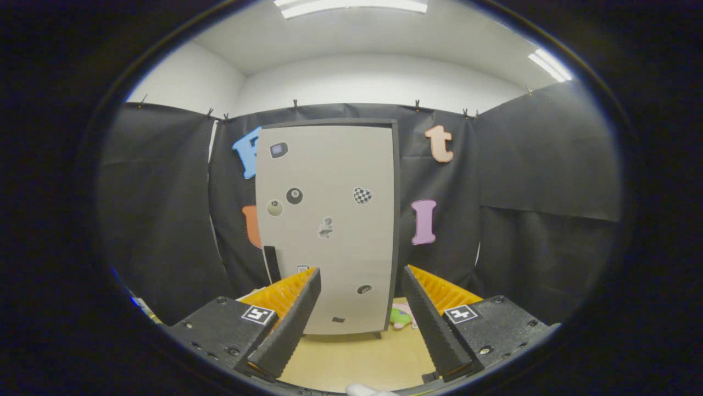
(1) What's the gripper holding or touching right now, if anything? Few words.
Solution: nothing
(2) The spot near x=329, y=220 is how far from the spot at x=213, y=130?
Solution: Approximately 1.175 metres.
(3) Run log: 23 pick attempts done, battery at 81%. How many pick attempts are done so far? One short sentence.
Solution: 23 pick attempts are done.
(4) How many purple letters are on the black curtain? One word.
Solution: One
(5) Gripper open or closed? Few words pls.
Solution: it's open
